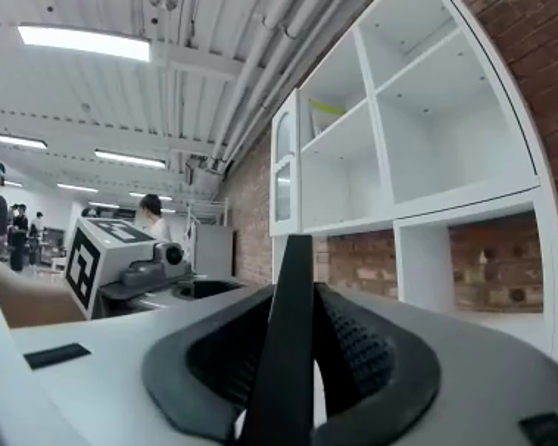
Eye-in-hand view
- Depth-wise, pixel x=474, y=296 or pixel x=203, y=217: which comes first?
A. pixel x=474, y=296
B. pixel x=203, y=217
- A. pixel x=474, y=296
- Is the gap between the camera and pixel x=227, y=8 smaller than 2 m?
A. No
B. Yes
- B. Yes
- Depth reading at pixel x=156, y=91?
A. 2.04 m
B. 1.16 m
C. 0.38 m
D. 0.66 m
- A. 2.04 m
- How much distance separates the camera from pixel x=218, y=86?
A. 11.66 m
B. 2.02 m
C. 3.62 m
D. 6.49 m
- B. 2.02 m
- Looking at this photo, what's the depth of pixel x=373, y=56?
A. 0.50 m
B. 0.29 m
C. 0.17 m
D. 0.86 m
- A. 0.50 m
